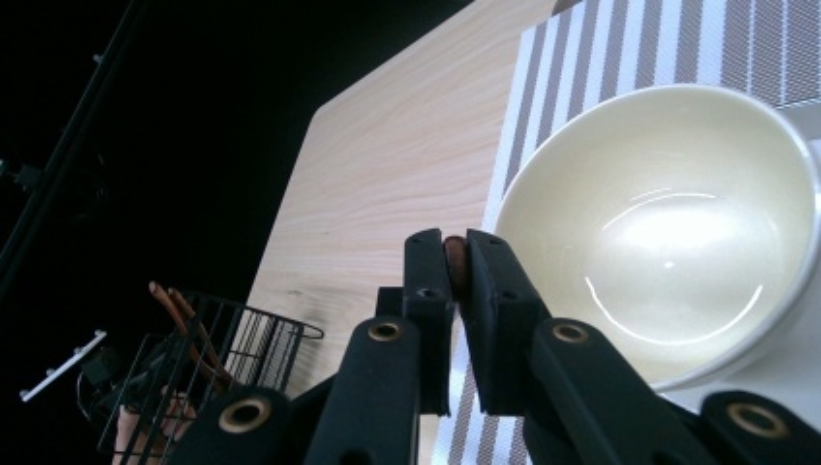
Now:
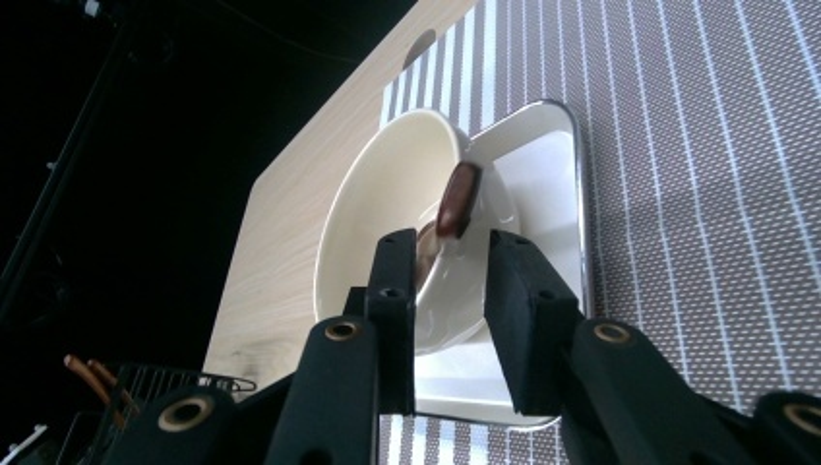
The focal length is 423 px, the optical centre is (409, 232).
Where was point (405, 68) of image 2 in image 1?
[557, 13]
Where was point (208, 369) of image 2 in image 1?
[256, 299]
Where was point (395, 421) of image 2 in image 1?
hidden
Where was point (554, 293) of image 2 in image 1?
on the gripper
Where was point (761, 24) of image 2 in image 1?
out of view
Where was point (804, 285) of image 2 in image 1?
out of view
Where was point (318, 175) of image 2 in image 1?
[414, 119]
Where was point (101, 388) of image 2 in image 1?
[179, 317]
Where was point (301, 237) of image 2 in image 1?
[387, 185]
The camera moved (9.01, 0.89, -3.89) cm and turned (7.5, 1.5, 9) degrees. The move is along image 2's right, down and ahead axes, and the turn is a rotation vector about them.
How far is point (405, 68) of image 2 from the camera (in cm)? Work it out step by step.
Match in image 1: (557, 13)
Lens distortion: small
Without the rotation = (557, 13) rotated by (-7.5, -1.5, -9) degrees = (507, 62)
Shift in x = 507 − 405 = 102 px
Pixels from centre = 507 − 409 = 98 px
Depth = (focal length × move right − pixels from centre × move ahead) / shift = (423 × 9.01 − 98 × (-3.89)) / 102 = (3811.23 − (-381.22)) / 102 = 4192.45 / 102 = 41.1 cm
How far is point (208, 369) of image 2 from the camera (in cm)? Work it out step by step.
Match in image 1: (256, 299)
Lens distortion: small
Without the rotation = (256, 299) rotated by (-7.5, -1.5, -9) degrees = (255, 383)
Shift in x = 255 − 208 = 47 px
Pixels from centre = 255 − 409 = -154 px
Depth = (focal length × move right − pixels from centre × move ahead) / shift = (423 × 9.01 − (-154) × (-3.89)) / 47 = (3811.23 − 599.06) / 47 = 3212.17 / 47 = 68.3 cm
